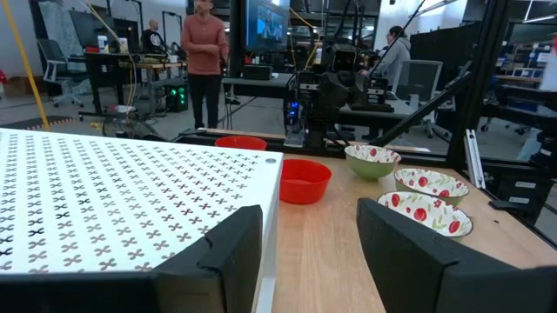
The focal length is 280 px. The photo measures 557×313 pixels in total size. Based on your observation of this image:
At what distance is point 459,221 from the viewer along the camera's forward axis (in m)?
0.385

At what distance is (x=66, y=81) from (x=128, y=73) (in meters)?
1.449

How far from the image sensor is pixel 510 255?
39.6 centimetres

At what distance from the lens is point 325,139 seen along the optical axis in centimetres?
77.4

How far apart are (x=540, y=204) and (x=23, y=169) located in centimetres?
99.7

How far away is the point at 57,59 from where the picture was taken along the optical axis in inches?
182.36

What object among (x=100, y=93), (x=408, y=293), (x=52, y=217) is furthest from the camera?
(x=100, y=93)

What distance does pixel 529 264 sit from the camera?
1.247ft

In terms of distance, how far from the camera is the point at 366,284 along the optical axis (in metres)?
0.336

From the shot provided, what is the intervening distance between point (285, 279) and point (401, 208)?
0.724 ft

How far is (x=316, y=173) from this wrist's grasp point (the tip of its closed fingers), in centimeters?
46.5

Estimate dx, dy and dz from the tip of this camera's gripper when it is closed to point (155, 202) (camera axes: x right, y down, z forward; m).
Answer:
(-0.089, 0.008, 0.068)

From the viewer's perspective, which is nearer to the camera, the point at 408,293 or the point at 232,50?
the point at 408,293

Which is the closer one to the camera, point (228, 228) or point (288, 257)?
point (228, 228)

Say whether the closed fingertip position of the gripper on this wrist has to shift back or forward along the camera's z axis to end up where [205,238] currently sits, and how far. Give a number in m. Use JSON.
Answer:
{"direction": "back", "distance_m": 0.036}

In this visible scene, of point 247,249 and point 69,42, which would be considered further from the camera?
point 69,42

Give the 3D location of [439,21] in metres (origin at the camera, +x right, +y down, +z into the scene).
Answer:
(2.586, -2.260, 4.557)

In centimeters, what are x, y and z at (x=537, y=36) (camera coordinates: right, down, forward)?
(415.7, -200.0, 452.5)

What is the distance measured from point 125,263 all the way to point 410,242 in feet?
0.386

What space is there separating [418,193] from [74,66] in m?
5.758

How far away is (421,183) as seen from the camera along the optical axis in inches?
21.28

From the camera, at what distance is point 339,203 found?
0.511 m

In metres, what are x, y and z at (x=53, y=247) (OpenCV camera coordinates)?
(-0.108, 0.042, 0.132)

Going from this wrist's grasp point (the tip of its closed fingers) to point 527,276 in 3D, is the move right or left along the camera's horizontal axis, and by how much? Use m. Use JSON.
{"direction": "right", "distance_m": 0.025}

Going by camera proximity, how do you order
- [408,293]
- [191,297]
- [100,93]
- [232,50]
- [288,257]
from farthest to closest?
[100,93], [232,50], [288,257], [408,293], [191,297]

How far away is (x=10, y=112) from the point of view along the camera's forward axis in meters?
4.034

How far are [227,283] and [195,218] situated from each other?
10.6 centimetres
